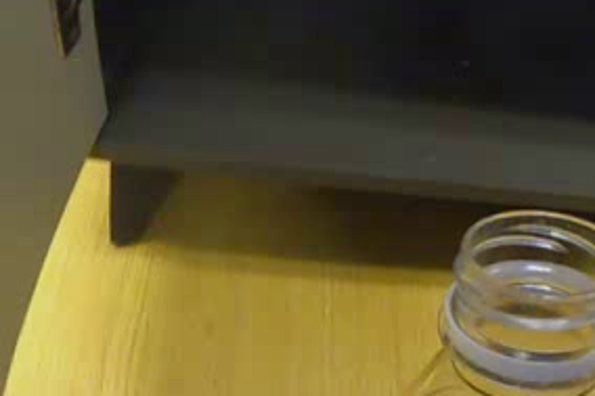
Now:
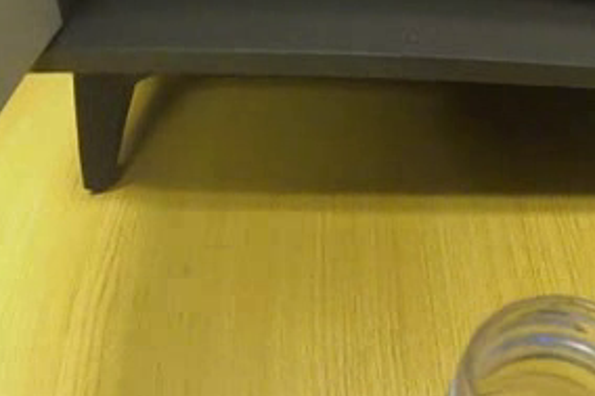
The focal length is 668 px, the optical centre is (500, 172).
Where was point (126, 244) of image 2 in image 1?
[152, 299]
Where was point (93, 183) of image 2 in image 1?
[118, 236]
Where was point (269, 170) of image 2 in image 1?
[282, 236]
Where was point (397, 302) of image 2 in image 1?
[393, 370]
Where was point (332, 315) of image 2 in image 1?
[337, 378]
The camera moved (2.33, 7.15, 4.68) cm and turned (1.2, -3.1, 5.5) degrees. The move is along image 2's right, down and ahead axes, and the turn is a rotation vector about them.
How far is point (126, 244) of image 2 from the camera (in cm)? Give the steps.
Same point in image 1: (152, 299)
Lens distortion: too large to triangulate
Depth: about 33.2 cm
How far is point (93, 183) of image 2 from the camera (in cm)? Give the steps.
Same point in image 1: (118, 236)
Lens distortion: too large to triangulate
Depth: about 34.7 cm
